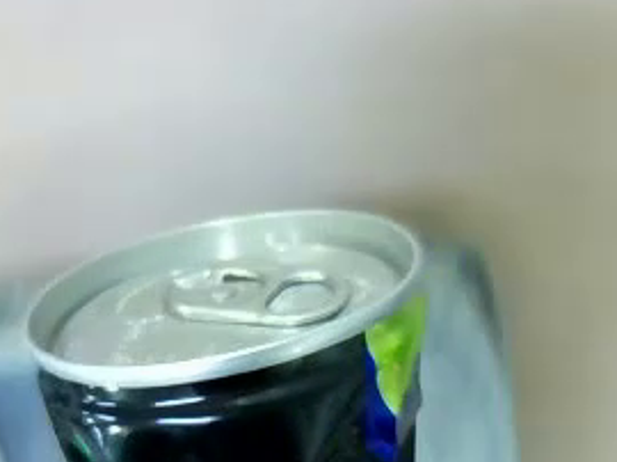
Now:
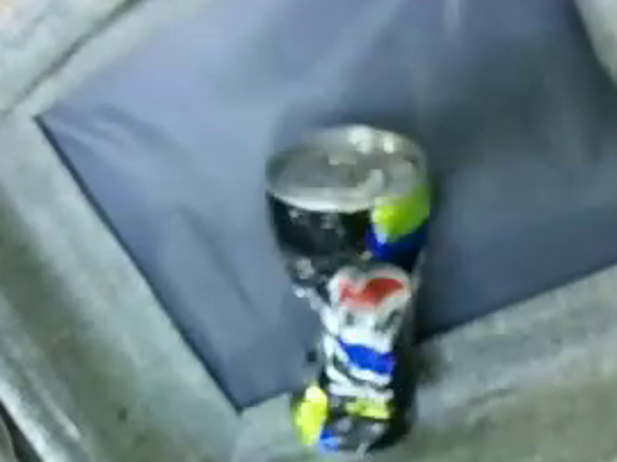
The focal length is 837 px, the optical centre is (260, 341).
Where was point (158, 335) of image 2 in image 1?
out of view
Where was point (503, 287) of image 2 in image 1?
out of view
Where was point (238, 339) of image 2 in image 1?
out of view
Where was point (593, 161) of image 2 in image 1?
out of view
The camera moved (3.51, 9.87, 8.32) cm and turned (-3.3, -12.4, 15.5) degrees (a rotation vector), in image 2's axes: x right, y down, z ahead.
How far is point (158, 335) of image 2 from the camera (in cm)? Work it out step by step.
Match in image 1: out of view, so can't triangulate
Estimated depth: about 36.2 cm
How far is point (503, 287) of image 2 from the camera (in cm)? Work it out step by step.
Match in image 1: out of view, so can't triangulate
Estimated depth: about 31.3 cm
